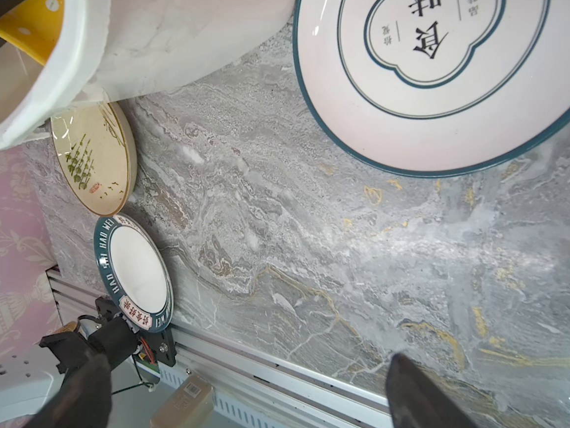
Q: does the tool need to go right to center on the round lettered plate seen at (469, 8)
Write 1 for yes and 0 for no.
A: 1
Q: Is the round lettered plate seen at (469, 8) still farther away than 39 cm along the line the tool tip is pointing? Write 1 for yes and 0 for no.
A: 0
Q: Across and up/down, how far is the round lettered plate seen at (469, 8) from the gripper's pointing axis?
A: 13.7 cm right, then 8.5 cm up
